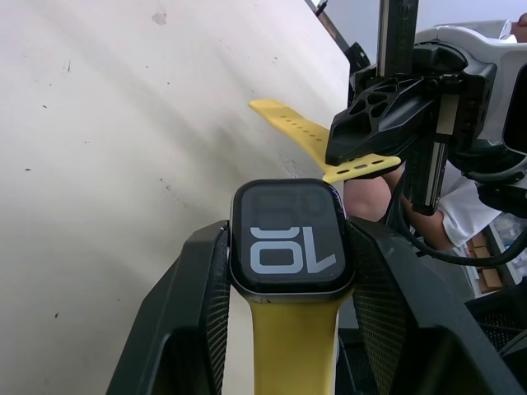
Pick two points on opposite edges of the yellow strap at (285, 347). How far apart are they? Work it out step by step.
Physical span ≈ 2.2 cm
Edges: (254, 349), (333, 346)
Apparent span = sqrt((333 - 254)^2 + (349 - 346)^2) = 79 px
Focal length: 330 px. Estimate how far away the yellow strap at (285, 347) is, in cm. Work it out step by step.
Distance = focal length * physical span / apparent span = 330 * 2.2 / 79 = 9.2 cm
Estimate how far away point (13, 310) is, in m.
0.09
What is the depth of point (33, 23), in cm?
13.7
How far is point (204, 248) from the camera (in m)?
0.08
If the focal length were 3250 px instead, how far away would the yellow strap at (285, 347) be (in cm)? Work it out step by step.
Distance = focal length * physical span / apparent span = 3250 * 2.2 / 79 = 90.5 cm
